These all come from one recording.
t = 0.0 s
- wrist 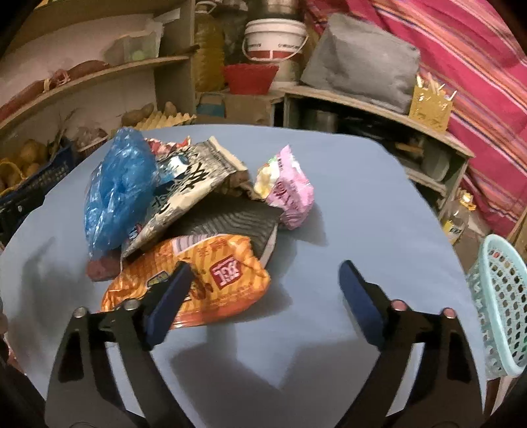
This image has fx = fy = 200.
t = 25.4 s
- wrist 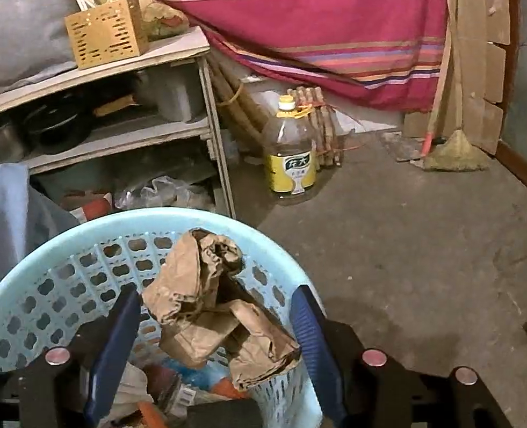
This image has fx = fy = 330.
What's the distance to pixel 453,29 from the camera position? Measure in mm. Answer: approx. 1030 millimetres
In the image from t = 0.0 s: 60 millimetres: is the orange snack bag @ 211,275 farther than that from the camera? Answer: yes
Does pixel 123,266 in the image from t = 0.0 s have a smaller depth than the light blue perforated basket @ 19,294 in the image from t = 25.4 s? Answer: yes
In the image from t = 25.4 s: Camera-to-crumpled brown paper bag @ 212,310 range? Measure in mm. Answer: approx. 115 millimetres
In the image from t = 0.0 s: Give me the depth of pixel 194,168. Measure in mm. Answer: approx. 145 millimetres
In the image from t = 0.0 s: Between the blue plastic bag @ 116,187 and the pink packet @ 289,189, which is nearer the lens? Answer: the blue plastic bag
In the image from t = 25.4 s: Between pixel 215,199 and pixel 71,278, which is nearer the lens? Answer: pixel 71,278
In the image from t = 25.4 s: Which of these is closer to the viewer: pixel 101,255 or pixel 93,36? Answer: pixel 101,255
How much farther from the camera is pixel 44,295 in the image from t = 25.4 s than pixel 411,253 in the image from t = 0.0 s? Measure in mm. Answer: 62 millimetres
